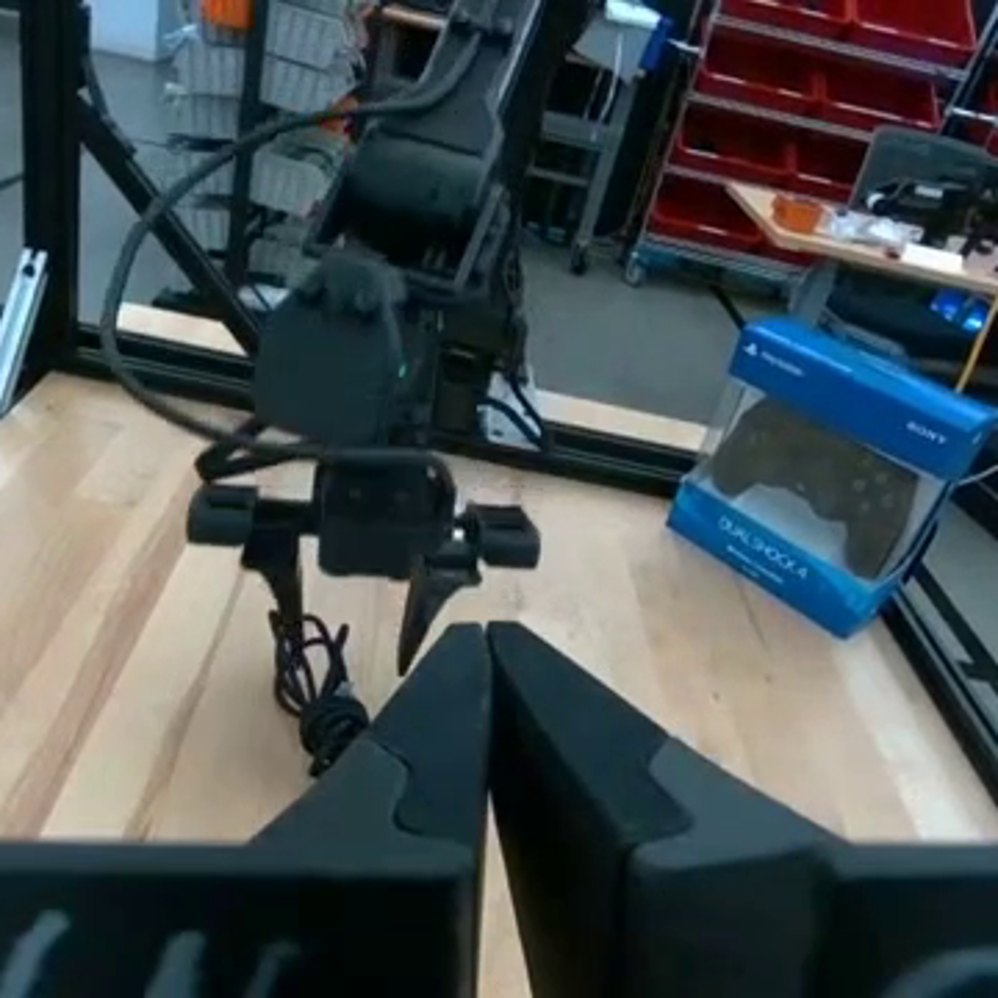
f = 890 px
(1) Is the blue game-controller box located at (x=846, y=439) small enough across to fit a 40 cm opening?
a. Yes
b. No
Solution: a
